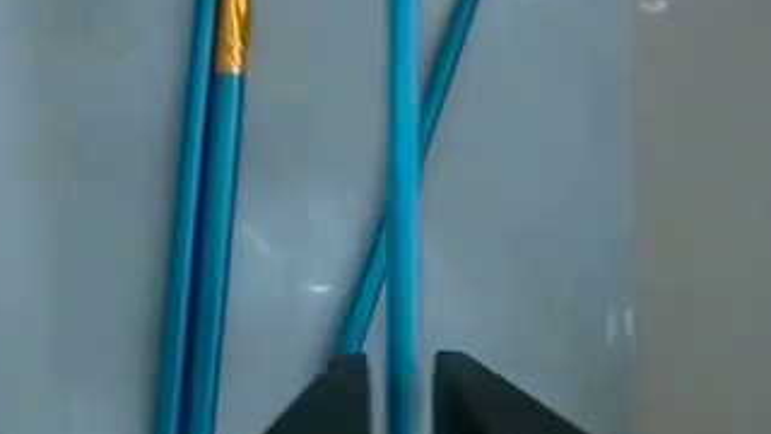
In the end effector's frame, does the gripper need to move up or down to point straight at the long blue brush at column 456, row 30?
up

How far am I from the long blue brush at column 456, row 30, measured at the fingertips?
roughly 3.7 inches

